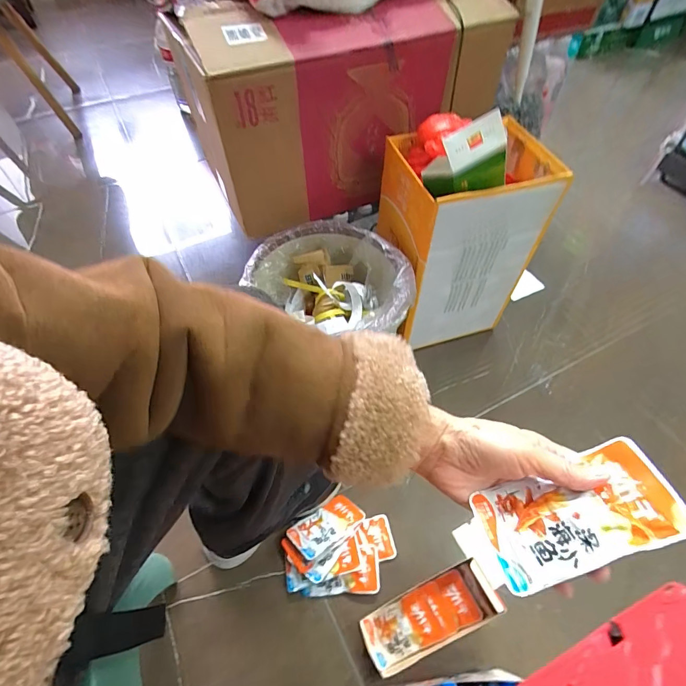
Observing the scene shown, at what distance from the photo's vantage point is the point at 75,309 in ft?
0.69

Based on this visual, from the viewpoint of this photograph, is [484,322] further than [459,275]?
Yes

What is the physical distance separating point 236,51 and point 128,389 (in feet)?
1.77

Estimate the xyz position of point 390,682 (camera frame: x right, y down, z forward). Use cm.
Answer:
(6.8, 48.1, 55.9)

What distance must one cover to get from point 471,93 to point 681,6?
156.0 centimetres

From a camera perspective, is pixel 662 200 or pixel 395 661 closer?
pixel 395 661

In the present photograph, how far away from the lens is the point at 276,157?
2.480ft

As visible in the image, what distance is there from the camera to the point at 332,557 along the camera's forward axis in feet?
2.10

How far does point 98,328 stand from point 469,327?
76.9cm

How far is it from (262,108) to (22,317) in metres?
0.54

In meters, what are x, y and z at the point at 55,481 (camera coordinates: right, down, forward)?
(-0.105, 0.051, 0.144)

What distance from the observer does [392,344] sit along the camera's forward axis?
0.32 metres

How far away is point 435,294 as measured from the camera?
751 millimetres

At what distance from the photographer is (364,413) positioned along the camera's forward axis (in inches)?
10.70

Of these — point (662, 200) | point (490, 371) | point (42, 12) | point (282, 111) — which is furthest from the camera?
point (42, 12)

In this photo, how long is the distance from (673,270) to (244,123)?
3.559 ft

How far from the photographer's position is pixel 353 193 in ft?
2.60

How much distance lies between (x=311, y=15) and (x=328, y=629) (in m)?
0.93

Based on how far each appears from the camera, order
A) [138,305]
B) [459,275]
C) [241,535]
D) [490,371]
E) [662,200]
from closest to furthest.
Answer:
[138,305], [241,535], [459,275], [490,371], [662,200]

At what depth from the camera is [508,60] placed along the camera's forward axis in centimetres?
74.1

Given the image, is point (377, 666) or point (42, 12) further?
point (42, 12)

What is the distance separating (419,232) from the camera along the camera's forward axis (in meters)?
0.65

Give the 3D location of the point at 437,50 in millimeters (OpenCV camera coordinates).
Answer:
(149, -458, 617)
